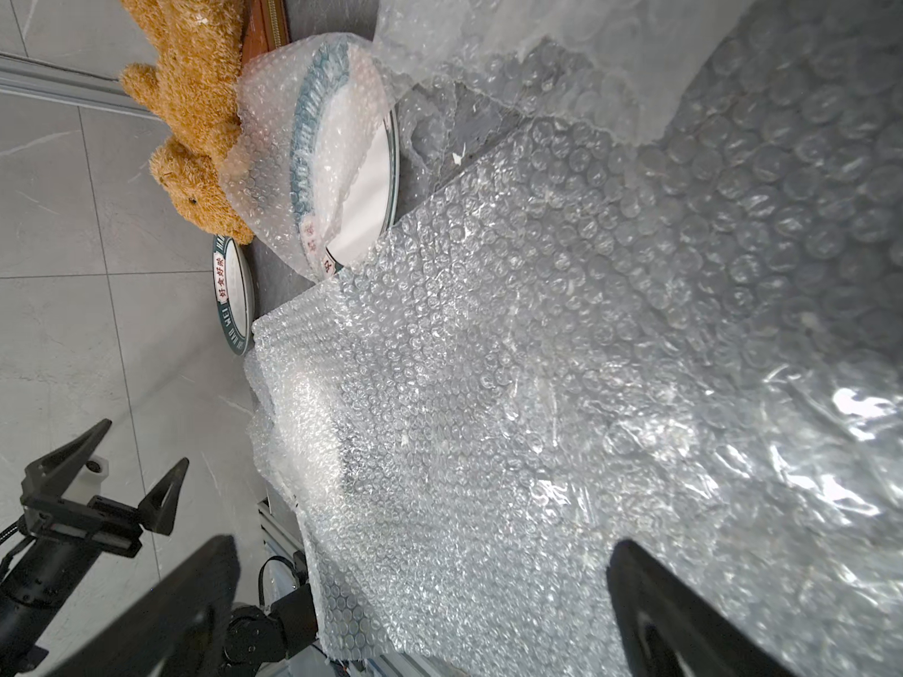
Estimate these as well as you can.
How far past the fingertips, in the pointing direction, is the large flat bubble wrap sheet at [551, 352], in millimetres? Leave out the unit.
111
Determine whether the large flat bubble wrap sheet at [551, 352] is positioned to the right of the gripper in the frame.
yes
